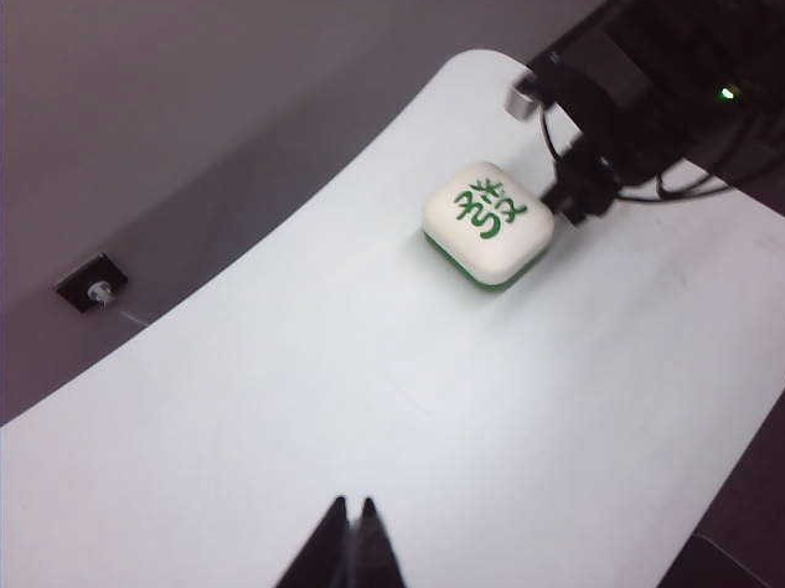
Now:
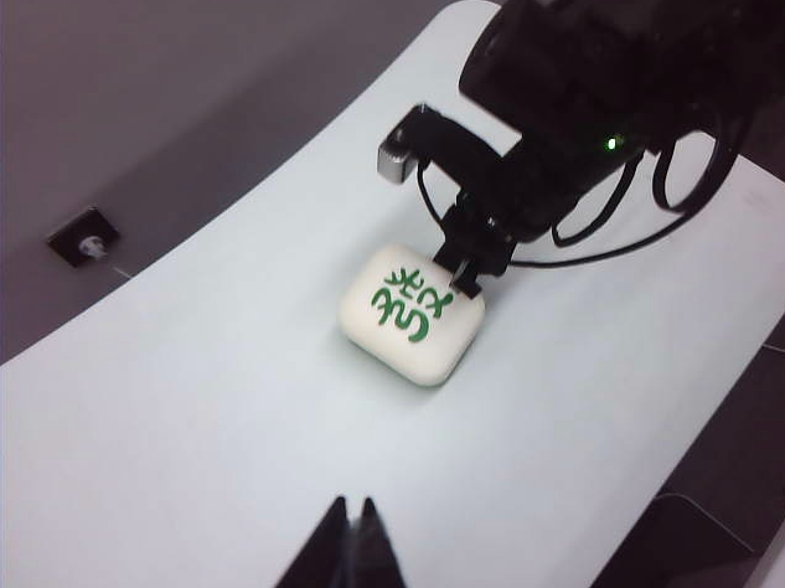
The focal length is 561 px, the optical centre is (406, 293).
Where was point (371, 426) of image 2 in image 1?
[385, 484]
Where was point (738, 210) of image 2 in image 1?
[752, 253]
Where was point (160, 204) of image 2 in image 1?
[168, 248]
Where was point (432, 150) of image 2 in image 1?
moved
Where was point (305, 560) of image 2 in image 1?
on the gripper
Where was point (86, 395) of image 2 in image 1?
[93, 455]
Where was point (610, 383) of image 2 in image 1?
[631, 436]
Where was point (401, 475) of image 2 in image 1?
[417, 537]
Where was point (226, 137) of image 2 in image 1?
[234, 180]
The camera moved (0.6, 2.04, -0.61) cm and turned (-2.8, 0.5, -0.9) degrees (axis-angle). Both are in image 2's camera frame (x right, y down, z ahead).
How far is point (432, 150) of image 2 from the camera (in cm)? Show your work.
Same point in image 1: it moved, so can't triangulate
Depth by eye ≈ 39.0 cm
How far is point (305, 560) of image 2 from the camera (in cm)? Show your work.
Same point in image 1: it moves with the camera, so can't triangulate
Depth by eye ≈ 8.0 cm
